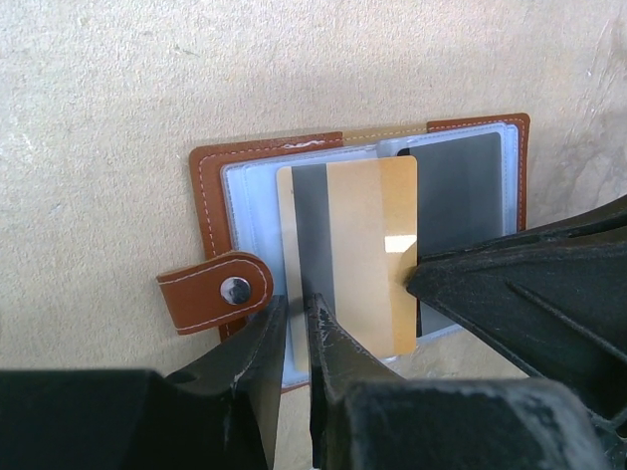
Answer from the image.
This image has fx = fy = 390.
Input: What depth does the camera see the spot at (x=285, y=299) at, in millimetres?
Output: 138
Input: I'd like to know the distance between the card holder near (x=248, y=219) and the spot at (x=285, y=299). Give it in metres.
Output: 0.031
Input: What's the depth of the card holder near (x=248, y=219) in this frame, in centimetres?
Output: 13.9
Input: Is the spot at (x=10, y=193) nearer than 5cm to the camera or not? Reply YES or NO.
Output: NO
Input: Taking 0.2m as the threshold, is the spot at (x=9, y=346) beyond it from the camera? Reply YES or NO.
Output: NO
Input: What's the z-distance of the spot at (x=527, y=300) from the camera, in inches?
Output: 5.3
